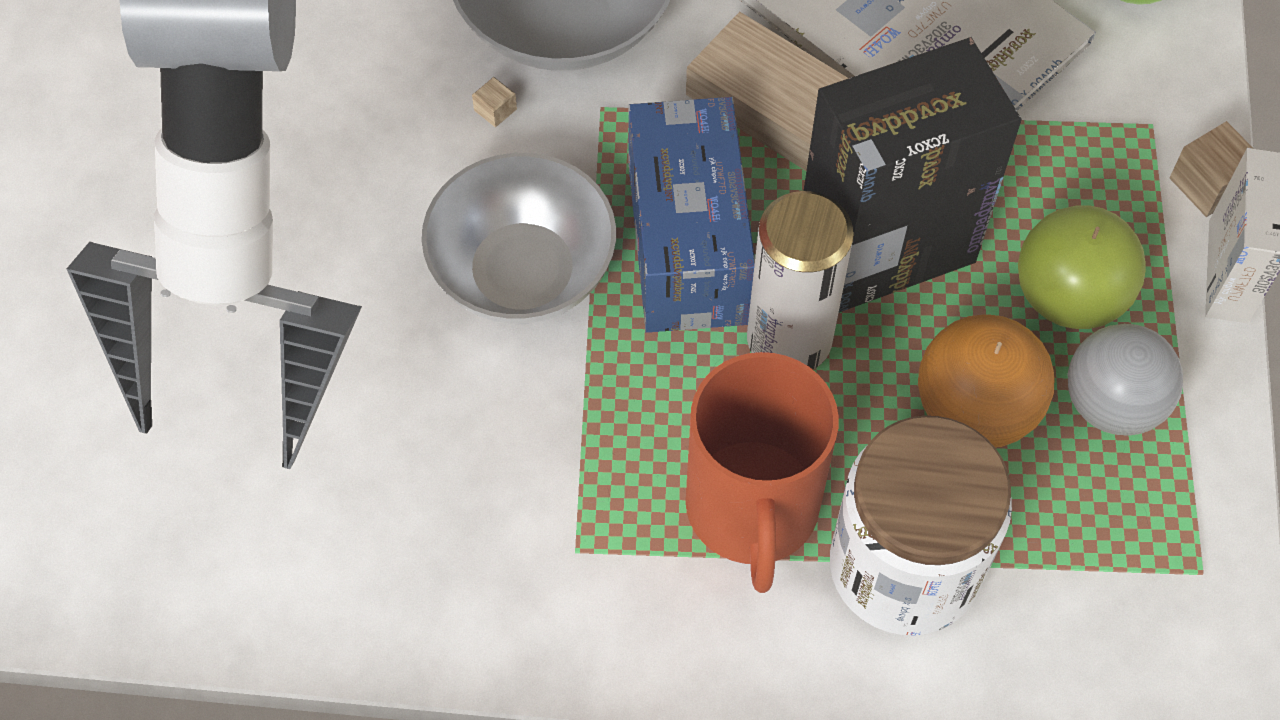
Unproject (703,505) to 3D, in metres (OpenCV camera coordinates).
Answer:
(0.036, 0.082, 1.036)

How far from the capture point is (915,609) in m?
1.01

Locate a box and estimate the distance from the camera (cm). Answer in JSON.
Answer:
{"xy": [913, 165], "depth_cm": 102.6}

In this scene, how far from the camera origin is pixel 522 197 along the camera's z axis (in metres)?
1.17

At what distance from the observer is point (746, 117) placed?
1202mm

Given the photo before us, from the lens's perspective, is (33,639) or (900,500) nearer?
(900,500)

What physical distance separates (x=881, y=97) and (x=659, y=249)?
15.9 cm

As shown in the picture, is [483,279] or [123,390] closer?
[123,390]

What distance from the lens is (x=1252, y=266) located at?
3.595 feet

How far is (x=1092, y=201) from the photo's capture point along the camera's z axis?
1192 millimetres

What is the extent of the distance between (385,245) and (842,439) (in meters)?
0.32

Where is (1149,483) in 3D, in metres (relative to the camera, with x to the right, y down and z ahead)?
(0.305, 0.074, 1.100)

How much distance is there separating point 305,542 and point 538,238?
0.24m

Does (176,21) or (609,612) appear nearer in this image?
(176,21)

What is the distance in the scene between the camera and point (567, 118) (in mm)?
1225

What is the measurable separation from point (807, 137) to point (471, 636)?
384mm

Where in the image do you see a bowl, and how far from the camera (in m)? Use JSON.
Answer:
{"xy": [519, 237], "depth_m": 1.174}

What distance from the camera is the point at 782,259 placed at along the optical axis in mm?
1018

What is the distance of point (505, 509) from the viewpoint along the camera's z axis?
1.09 m
